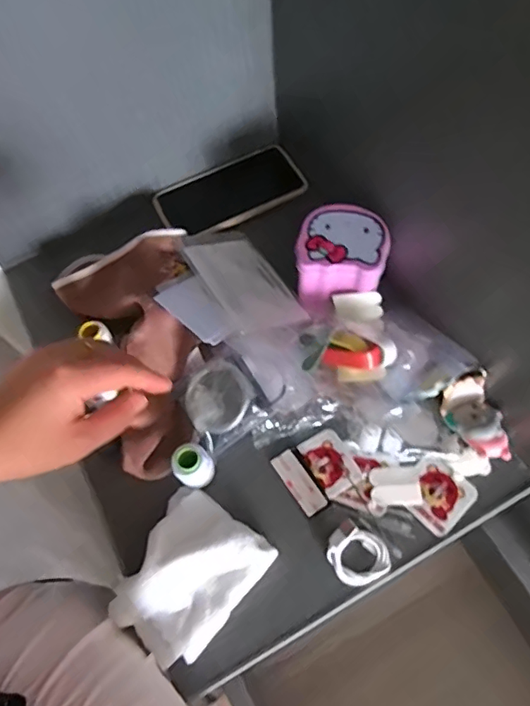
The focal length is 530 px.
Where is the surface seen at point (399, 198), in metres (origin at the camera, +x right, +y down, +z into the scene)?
(0.156, -0.179, 0.618)

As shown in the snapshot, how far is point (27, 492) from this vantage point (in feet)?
3.996

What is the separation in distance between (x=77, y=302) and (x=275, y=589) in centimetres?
33.9

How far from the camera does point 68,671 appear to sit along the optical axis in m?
0.337

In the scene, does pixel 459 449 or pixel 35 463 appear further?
pixel 459 449

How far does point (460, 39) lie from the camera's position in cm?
52.8

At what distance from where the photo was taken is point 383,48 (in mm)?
530

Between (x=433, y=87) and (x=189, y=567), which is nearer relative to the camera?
(x=189, y=567)

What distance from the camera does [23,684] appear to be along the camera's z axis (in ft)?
1.057

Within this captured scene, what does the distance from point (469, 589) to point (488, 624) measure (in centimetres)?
3.3

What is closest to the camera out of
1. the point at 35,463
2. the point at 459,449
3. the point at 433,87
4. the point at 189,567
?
the point at 35,463

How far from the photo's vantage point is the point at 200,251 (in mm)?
543

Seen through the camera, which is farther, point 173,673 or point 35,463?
point 173,673

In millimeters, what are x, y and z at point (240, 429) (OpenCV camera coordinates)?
(-22, 68, 472)

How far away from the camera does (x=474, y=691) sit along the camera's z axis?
1.662 feet

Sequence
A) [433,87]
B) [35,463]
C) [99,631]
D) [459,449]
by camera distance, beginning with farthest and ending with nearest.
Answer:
1. [433,87]
2. [459,449]
3. [99,631]
4. [35,463]

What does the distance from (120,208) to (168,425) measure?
26.4cm

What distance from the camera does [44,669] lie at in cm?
33.6

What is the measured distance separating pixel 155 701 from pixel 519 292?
544mm

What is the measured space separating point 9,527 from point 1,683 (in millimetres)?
982

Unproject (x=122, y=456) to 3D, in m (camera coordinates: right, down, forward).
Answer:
(-0.126, 0.092, 0.474)

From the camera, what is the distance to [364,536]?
447 millimetres

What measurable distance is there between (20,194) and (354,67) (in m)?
0.357
